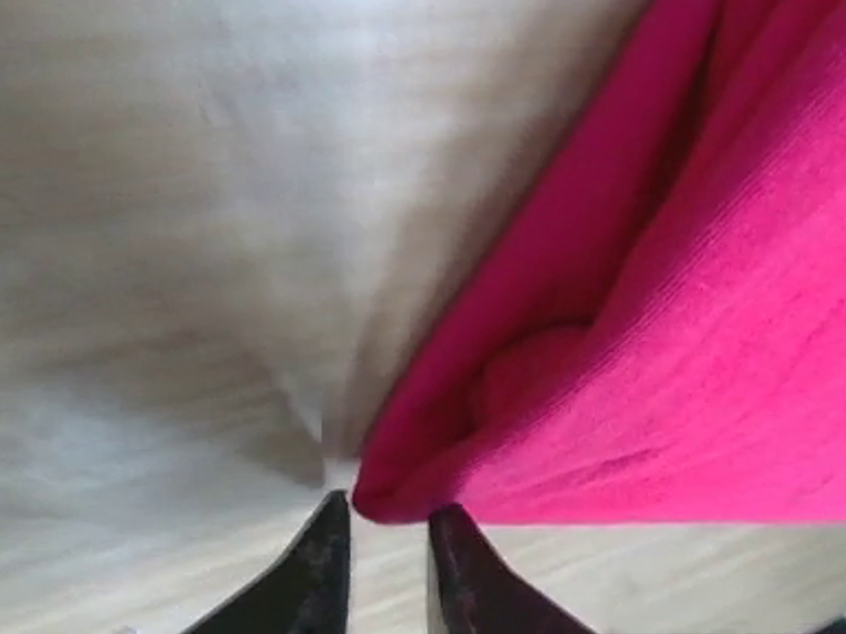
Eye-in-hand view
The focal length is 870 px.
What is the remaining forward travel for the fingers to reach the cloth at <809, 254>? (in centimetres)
2.8 cm
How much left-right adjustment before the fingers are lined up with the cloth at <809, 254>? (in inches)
right: 2.7 in
